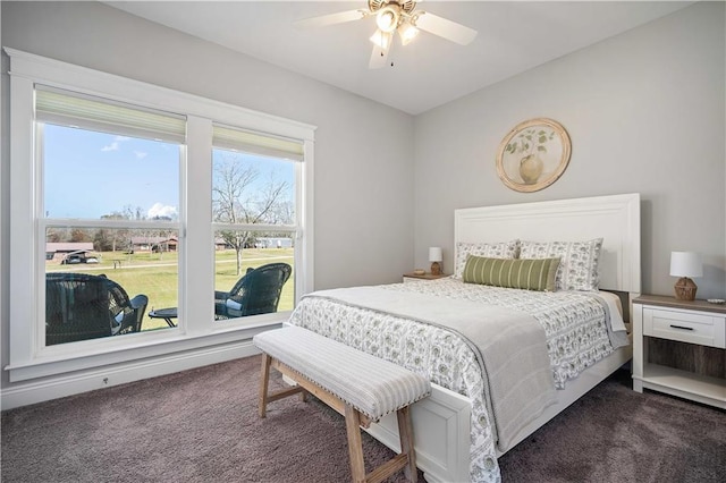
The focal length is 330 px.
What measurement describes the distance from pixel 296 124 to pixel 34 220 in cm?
220

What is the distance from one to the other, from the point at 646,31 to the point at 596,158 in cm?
103

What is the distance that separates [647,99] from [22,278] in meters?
4.80

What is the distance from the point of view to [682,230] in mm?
2529

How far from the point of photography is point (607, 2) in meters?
2.44

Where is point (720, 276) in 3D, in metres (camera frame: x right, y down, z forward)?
(2.60, 0.25, 2.37)

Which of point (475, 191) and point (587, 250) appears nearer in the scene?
point (587, 250)

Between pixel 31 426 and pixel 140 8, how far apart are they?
2908 millimetres

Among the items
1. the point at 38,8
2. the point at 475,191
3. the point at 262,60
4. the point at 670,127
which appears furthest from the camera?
the point at 475,191

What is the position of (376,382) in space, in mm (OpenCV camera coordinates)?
(54, 584, 1347)

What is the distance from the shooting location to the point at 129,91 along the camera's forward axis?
2490 mm

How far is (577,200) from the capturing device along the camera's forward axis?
9.76 ft

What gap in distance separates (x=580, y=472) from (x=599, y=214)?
84.1 inches

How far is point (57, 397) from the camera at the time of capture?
2.23 meters

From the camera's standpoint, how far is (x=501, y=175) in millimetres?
3594

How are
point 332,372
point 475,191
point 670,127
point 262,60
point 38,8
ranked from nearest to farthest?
1. point 332,372
2. point 38,8
3. point 670,127
4. point 262,60
5. point 475,191

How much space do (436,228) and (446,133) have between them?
1.23 meters

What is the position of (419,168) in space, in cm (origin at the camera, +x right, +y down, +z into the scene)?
(79, -102, 456)

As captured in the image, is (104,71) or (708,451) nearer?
(708,451)

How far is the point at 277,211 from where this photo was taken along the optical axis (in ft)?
11.1

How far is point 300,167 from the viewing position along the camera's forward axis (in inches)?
139

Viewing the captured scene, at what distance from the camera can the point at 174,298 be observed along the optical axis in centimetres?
279

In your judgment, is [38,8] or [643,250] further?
[643,250]
